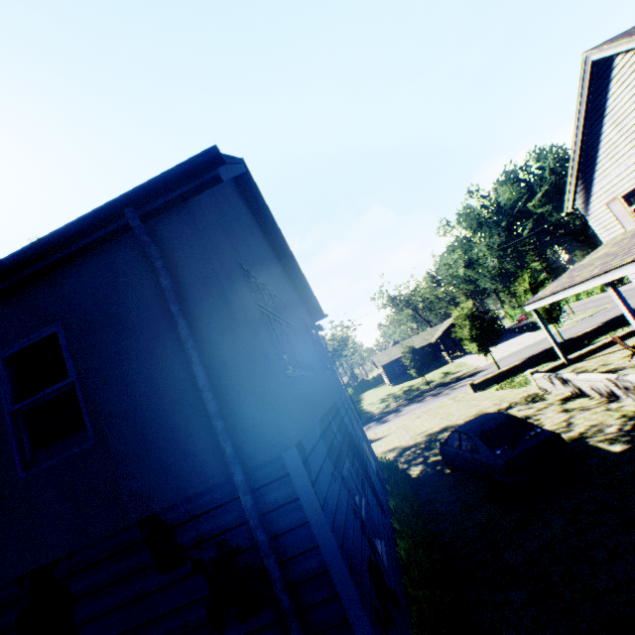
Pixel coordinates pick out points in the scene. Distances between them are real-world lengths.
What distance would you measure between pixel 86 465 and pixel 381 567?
4.26m

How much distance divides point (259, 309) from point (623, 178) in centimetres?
1761

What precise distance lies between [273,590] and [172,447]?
177 cm

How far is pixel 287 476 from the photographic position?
331 cm

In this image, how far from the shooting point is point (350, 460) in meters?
6.49

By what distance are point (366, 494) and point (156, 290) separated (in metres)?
5.52

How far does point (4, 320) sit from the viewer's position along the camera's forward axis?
4129 mm

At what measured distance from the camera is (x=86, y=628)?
132 inches

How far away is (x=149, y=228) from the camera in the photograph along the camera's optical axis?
4047mm

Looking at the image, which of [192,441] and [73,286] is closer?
[192,441]

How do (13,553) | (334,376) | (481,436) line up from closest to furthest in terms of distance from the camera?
(13,553), (481,436), (334,376)

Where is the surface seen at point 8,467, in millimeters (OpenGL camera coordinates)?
(-3677, -1788, -3777)

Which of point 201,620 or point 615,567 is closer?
point 201,620

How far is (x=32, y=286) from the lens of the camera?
416cm

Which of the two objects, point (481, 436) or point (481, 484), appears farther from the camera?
point (481, 484)

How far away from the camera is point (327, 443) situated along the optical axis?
5207 millimetres

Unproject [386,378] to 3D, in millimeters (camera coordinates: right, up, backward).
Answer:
(12604, -11153, -58031)

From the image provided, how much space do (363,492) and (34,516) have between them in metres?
5.00

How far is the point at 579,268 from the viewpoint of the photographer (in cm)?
1430

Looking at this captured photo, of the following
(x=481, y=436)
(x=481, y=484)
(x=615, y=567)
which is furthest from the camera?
(x=481, y=484)

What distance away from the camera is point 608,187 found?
1455 centimetres

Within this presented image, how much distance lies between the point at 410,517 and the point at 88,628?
22.3 feet

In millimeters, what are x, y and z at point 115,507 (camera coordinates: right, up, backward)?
(-2236, -2104, -3516)
